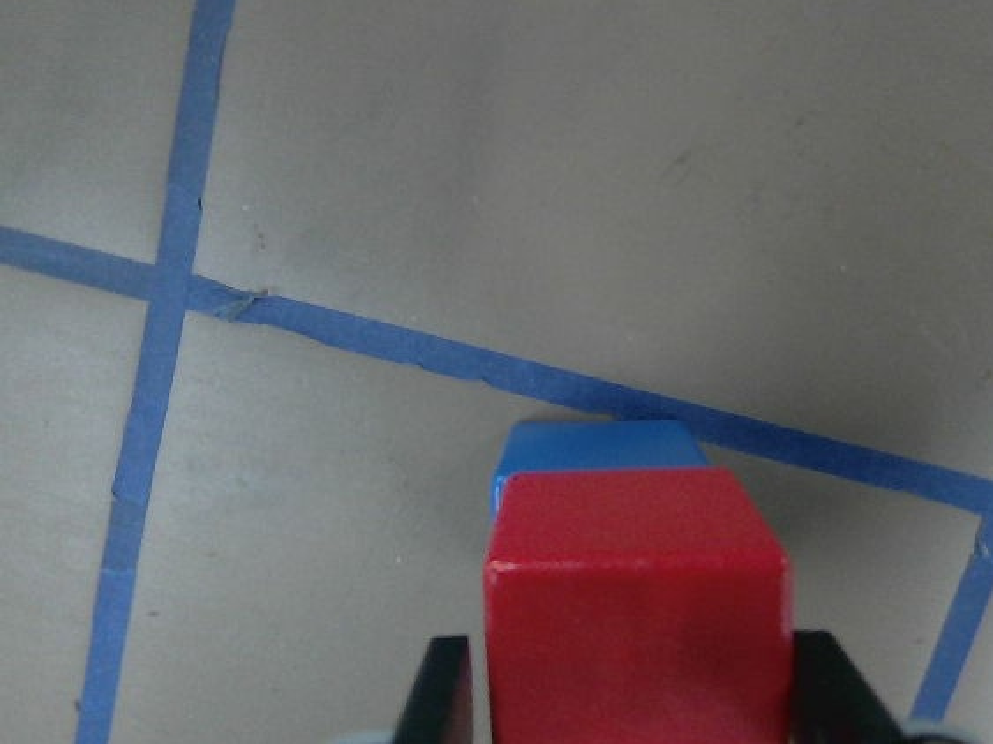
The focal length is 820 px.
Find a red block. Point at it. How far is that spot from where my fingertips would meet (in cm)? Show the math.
Where the fingertips would meet: pixel (628, 674), depth: about 16.0 cm
Red block: pixel (641, 582), depth: about 13.1 cm
Forward = object depth - fingertip depth = 13.1 - 16.0 = -2.9 cm
Right of the fingertips: about 0.0 cm
Down from the fingertips: about -2.5 cm
Straight-line distance = sqrt(forward^2 + right^2 + down^2) = sqrt((-2.9)^2 + 0.0^2 + (-2.5)^2) = 3.8 cm
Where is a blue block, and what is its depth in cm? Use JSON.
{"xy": [621, 445], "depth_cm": 20.1}
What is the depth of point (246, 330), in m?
0.223
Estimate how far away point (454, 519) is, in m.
0.232
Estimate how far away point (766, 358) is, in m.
0.223
